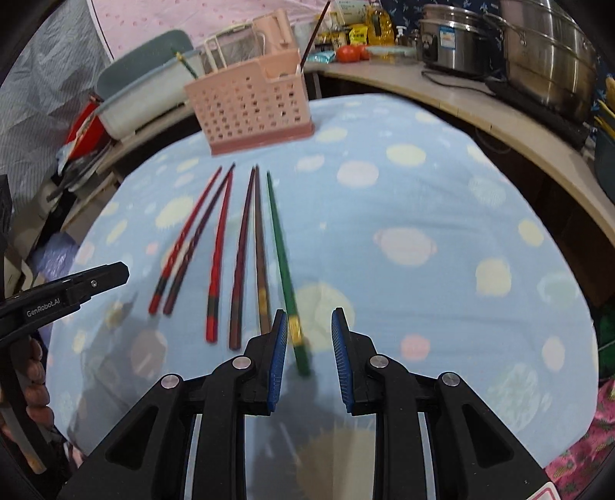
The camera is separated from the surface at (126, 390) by 5.7 inches.
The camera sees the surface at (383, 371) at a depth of 2.8 inches.
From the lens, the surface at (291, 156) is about 12.2 inches away.
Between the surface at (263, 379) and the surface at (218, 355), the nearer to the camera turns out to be the surface at (263, 379).
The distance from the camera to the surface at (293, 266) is 7.7 inches.
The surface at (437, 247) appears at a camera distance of 7.1 inches.
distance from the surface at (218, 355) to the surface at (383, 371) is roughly 5.1 inches
